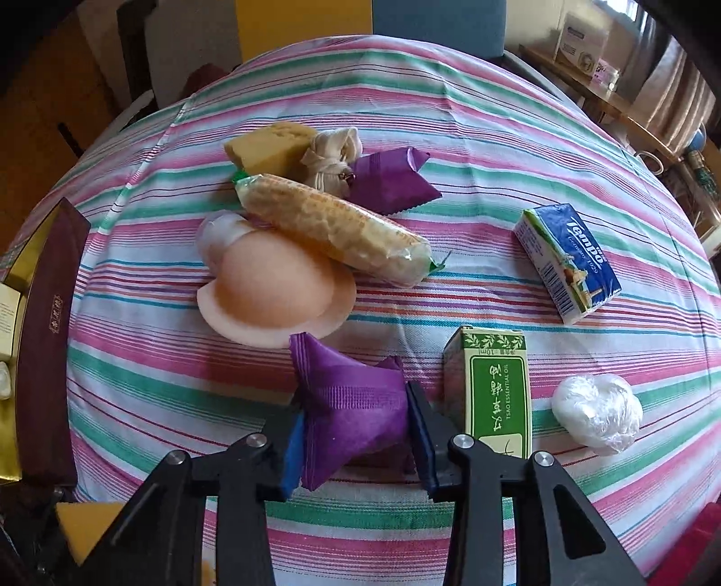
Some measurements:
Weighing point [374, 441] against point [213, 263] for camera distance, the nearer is point [374, 441].
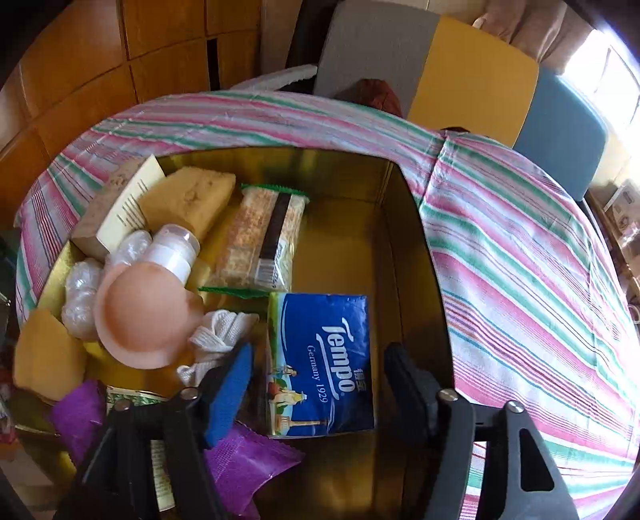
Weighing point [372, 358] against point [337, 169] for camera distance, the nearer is point [372, 358].
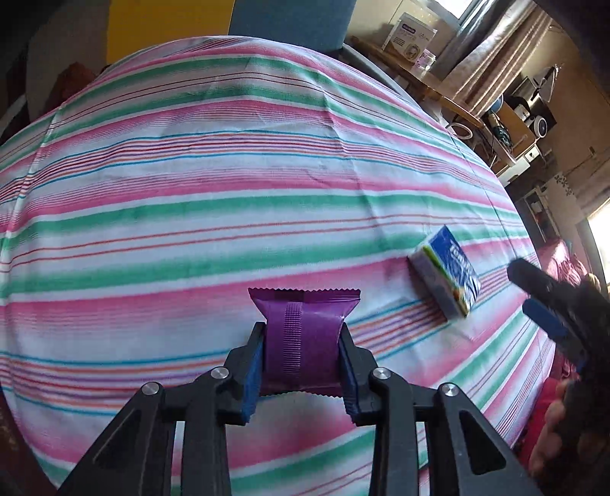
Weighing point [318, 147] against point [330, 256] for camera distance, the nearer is point [330, 256].
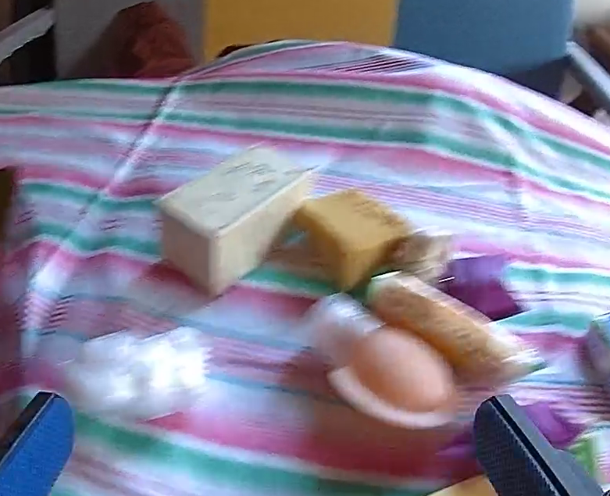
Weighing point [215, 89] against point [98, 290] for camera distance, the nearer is point [98, 290].
